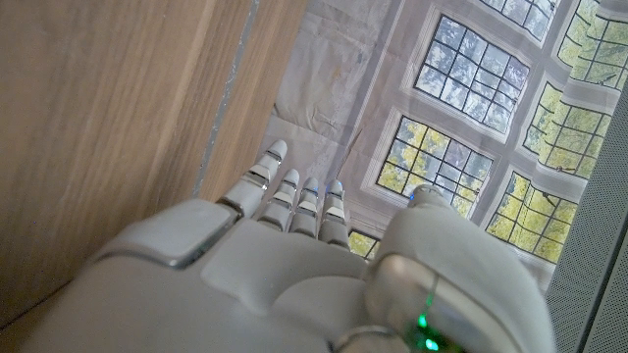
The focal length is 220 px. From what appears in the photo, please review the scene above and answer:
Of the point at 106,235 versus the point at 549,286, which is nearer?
the point at 106,235

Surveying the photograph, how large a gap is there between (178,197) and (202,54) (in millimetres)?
128

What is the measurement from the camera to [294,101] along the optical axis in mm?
506

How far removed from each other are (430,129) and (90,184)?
57.5cm

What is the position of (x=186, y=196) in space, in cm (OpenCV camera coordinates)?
(-14.3, 1.3, 23.8)

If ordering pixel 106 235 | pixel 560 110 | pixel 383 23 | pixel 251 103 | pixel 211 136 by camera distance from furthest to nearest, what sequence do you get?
pixel 560 110, pixel 383 23, pixel 251 103, pixel 211 136, pixel 106 235

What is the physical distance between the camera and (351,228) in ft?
1.74

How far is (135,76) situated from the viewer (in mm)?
128

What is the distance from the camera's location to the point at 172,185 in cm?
20.4

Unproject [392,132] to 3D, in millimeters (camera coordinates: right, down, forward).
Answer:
(175, -112, 514)

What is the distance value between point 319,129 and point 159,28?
390 millimetres

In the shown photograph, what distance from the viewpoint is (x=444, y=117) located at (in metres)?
0.52

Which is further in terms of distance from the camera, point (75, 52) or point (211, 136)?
point (211, 136)

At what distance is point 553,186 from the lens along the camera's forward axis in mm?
613

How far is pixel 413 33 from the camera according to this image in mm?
503

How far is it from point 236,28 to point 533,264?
888 millimetres

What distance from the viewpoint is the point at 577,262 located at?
628 millimetres

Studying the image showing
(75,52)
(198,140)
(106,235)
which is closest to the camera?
(75,52)

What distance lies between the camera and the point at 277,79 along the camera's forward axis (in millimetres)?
457

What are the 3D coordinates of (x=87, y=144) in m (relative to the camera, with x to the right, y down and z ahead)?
(-0.120, -0.019, 0.114)

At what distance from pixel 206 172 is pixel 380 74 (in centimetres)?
43.0

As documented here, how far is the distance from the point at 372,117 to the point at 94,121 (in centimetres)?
47.9

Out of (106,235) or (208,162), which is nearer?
(106,235)
